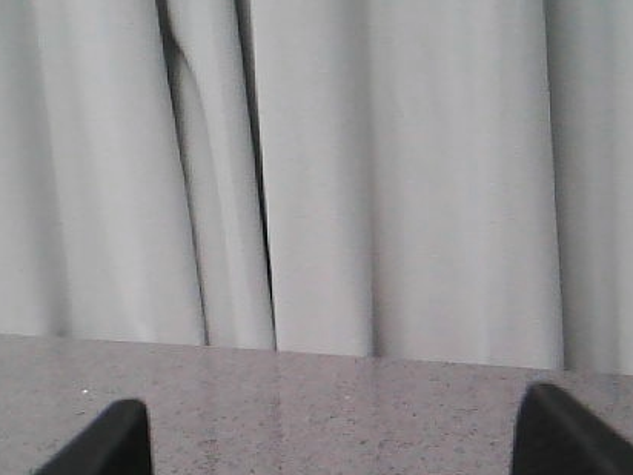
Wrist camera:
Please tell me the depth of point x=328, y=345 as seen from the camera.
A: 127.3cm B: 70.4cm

B

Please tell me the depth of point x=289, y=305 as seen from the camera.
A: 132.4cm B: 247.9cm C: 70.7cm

C

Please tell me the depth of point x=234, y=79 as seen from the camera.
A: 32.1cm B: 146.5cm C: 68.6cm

C

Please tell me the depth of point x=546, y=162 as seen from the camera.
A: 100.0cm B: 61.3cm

B

